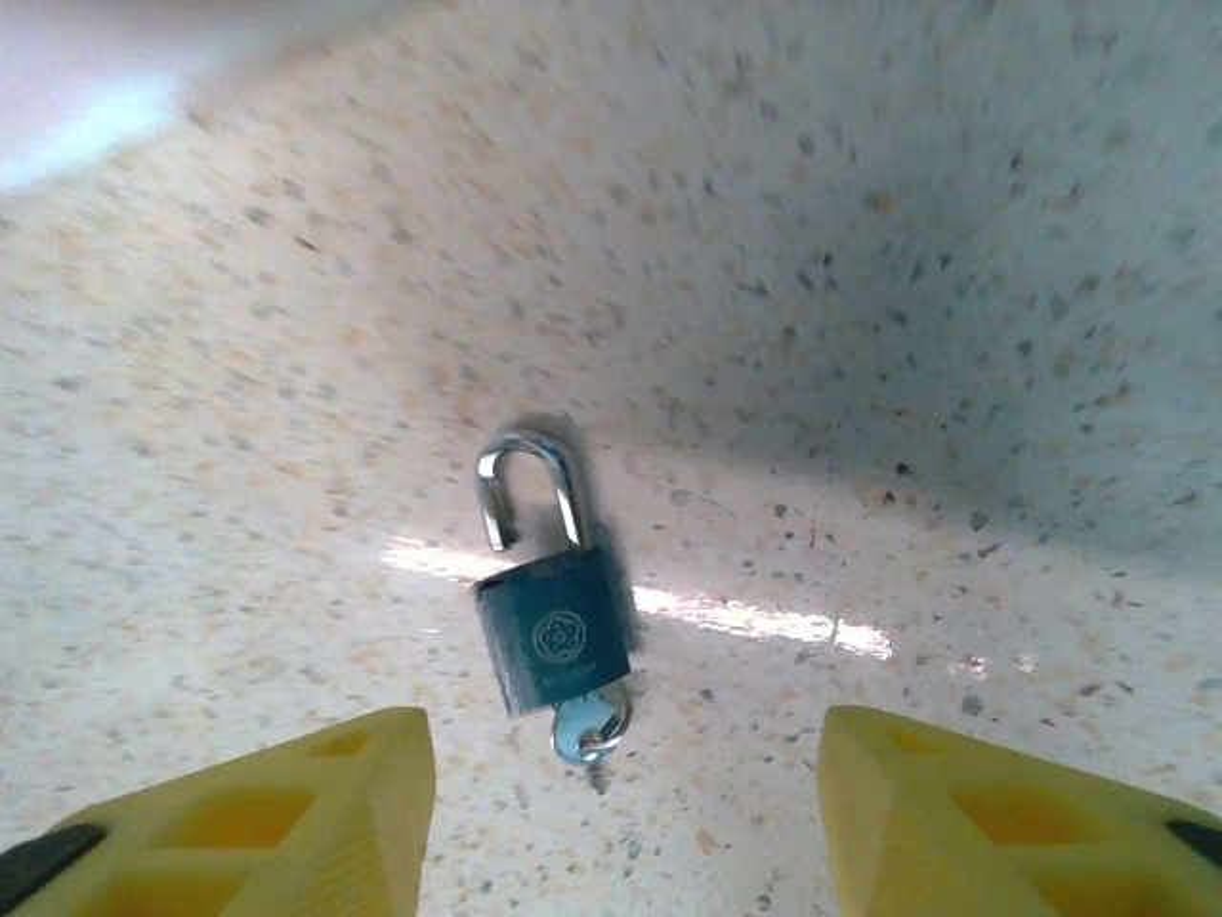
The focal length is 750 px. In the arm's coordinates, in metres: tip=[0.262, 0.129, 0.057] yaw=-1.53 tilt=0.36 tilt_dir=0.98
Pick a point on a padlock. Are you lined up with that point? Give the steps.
Padlock: pixel (554, 640)
Where the gripper would land: (699, 589)
Gap right in the image: about -0.024 m
Gap up in the image: about -0.008 m
Image right, in the arm's axes = (cos(yaw), sin(yaw)) = (cos(-1.53), sin(-1.53)) = (0.041, -0.999)
Image up, in the arm's axes = (-sin(yaw), cos(yaw)) = (0.999, 0.041)
Move = gap right * image right + gap up * image up = -0.024 * (0.041, -0.999) + (-0.008) * (0.999, 0.041) = (-0.009, 0.024) m
New position = tip + move = (0.262, 0.129) + (-0.009, 0.024) = (0.253, 0.153) m
Distance to move = sqrt((-0.009)^2 + 0.024^2) = 0.026 m
Lined up (within 0.02 m)? 0.026 >= 0.02, so no
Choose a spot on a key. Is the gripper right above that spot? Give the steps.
Key: pixel (589, 725)
Where the gripper would land: (699, 589)
Gap right in the image: about -0.020 m
Gap up in the image: about -0.028 m
Image right, in the arm's axes = (cos(yaw), sin(yaw)) = (cos(-1.53), sin(-1.53)) = (0.041, -0.999)
Image up, in the arm's axes = (-sin(yaw), cos(yaw)) = (0.999, 0.041)
Move = gap right * image right + gap up * image up = -0.020 * (0.041, -0.999) + (-0.028) * (0.999, 0.041) = (-0.029, 0.019) m
New position = tip + move = (0.262, 0.129) + (-0.029, 0.019) = (0.233, 0.148) m
Distance to move = sqrt((-0.029)^2 + 0.019^2) = 0.035 m
Lined up (within 0.02 m)? 0.035 >= 0.02, so no
